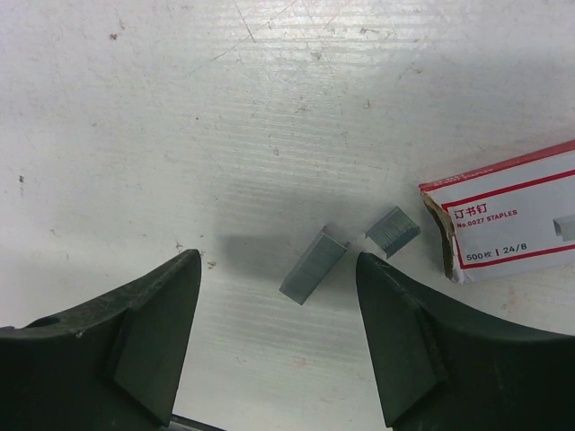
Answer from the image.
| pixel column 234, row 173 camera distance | 15.2 centimeters |
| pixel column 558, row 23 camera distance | 10.7 centimeters |
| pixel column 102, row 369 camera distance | 6.9 centimeters |
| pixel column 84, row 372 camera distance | 6.2 centimeters |
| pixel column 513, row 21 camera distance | 10.9 centimeters |
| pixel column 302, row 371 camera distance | 18.0 centimeters |
